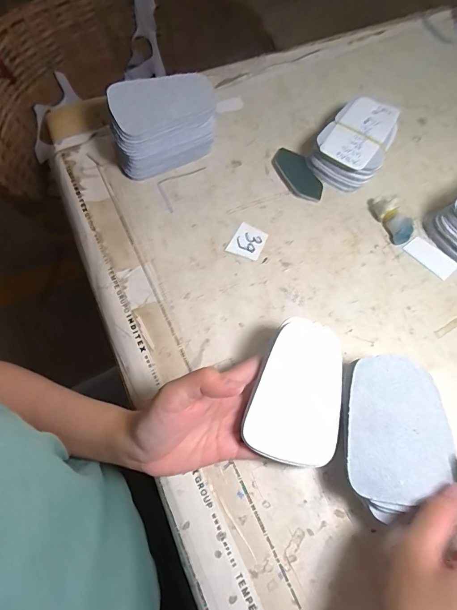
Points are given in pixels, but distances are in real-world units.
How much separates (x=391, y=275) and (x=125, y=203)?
28.8 centimetres

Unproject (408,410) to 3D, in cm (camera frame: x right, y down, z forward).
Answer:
(13.5, 7.9, 26.9)

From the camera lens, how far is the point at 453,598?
188 mm

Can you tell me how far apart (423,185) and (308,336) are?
10.05 inches

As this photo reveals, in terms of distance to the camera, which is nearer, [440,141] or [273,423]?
[273,423]

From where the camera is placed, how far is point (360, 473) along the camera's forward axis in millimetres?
256

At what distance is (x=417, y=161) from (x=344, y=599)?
0.43 m

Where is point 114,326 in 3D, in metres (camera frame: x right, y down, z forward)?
(-0.107, 0.020, 0.338)

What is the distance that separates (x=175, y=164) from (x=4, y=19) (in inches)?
35.73

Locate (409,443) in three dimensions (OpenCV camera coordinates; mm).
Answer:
(131, 100, 259)

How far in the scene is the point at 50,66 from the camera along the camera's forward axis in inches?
40.53

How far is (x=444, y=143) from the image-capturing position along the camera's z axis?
0.43m

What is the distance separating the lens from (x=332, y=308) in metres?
0.35

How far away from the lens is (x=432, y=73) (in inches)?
18.80

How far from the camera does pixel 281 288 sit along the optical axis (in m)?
0.35

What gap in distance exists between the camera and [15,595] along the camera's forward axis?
17.1 centimetres

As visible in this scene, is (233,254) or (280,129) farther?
(280,129)

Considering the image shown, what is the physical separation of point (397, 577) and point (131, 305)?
283 mm

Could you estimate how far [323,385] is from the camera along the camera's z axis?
0.927 feet

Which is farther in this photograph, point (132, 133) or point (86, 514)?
point (132, 133)

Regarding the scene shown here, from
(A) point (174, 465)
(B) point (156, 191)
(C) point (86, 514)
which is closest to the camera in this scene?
(C) point (86, 514)

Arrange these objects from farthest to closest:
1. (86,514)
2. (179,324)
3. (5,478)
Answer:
(179,324) → (86,514) → (5,478)

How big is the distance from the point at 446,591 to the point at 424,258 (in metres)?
0.28
